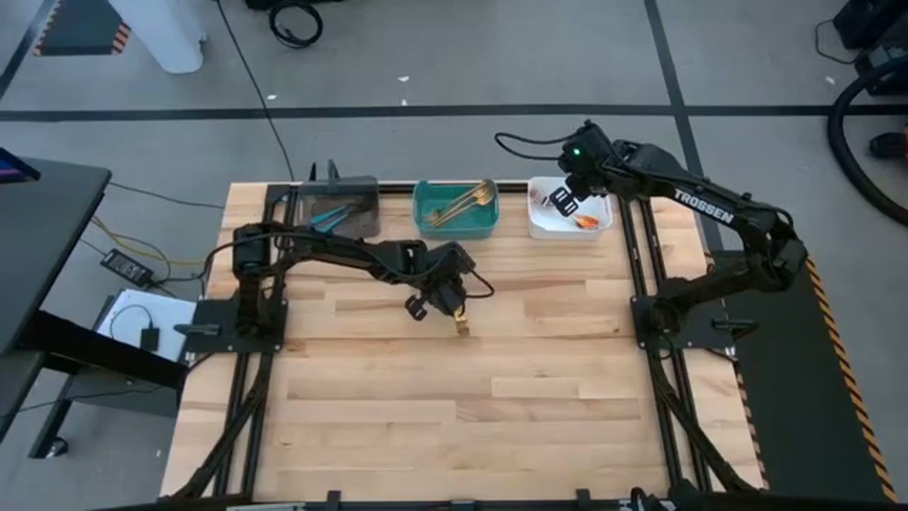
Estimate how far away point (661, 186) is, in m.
0.713
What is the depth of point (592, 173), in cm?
83.4
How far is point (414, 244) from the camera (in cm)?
88.0
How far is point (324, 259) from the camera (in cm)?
75.0
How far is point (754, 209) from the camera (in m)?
0.659
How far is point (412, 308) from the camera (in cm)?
99.4
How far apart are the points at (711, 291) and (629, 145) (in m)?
0.306
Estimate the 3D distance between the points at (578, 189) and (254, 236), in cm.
59.9
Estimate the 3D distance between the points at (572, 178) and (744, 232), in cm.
33.9
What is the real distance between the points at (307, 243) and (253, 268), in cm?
8.9
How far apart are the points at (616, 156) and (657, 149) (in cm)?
6.4
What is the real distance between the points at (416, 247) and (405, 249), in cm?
2.7
